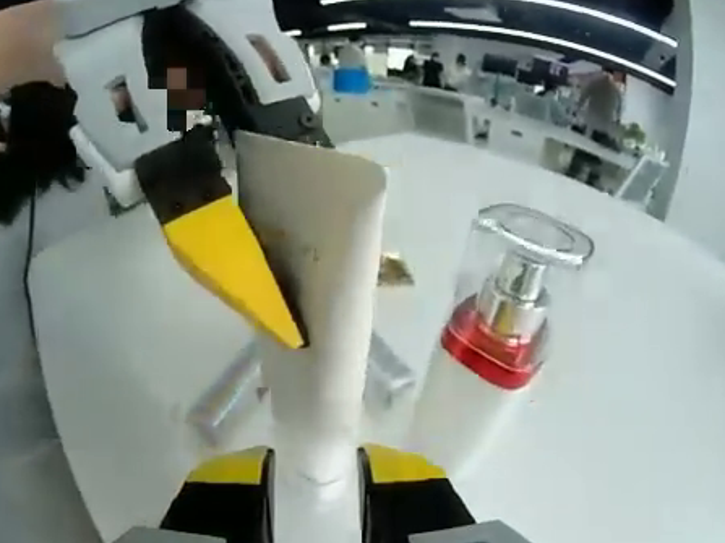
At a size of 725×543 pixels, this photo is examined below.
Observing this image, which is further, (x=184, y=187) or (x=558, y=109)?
(x=558, y=109)

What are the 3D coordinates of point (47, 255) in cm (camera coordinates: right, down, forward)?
(-51.9, -4.1, 39.6)

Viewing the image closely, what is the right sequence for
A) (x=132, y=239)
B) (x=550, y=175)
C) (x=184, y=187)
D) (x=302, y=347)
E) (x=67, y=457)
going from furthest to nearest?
(x=550, y=175), (x=132, y=239), (x=67, y=457), (x=302, y=347), (x=184, y=187)

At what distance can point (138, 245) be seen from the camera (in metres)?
0.418

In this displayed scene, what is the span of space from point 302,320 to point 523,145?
93.61 inches

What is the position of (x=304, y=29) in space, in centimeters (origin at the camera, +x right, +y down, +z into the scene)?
(-76.6, -384.9, 440.5)

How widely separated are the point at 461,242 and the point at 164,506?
438mm

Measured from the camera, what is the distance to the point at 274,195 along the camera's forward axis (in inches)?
3.55

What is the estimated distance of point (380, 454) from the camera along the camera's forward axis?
0.319 feet

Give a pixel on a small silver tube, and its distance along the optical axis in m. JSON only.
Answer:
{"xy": [229, 380], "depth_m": 0.206}

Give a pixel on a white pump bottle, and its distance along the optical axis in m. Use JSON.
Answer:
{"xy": [495, 339], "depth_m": 0.107}

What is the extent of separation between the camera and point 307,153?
0.078 meters

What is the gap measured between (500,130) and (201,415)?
7.933 feet

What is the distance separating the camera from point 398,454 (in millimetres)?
96

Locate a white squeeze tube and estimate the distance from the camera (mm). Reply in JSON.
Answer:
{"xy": [321, 313], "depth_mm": 92}

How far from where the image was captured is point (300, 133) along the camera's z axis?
0.103 m

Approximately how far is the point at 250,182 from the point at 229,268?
0.028m

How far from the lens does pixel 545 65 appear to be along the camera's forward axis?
351.6 cm

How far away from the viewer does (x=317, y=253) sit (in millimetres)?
86

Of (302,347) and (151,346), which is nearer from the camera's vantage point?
(302,347)
